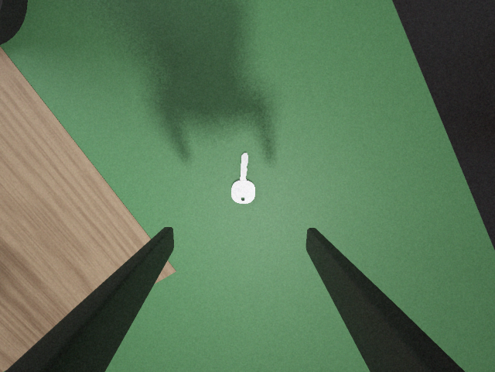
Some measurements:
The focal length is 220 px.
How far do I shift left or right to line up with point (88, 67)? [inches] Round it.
left 5 inches

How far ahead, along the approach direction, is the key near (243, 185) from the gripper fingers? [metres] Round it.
about 0.10 metres

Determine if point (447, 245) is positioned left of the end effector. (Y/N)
N

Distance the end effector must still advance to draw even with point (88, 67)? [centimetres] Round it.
about 10 centimetres

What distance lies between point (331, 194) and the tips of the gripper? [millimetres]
about 134 millimetres

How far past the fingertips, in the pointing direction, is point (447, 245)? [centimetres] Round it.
about 10 centimetres

